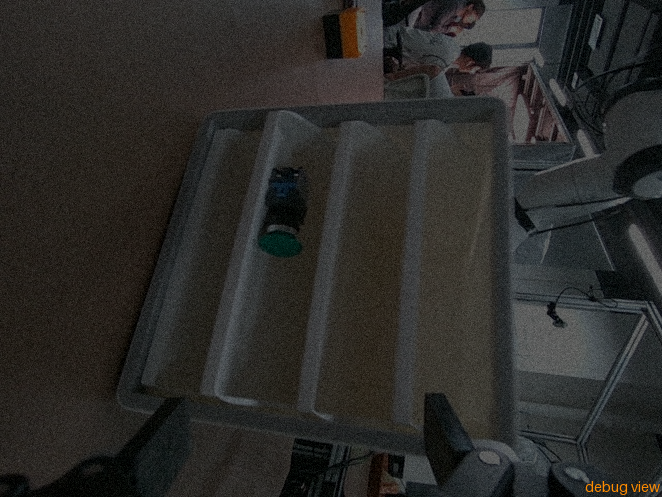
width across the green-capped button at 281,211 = 3.5 centimeters
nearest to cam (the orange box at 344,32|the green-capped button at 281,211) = the green-capped button
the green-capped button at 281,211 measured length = 8.2 centimeters
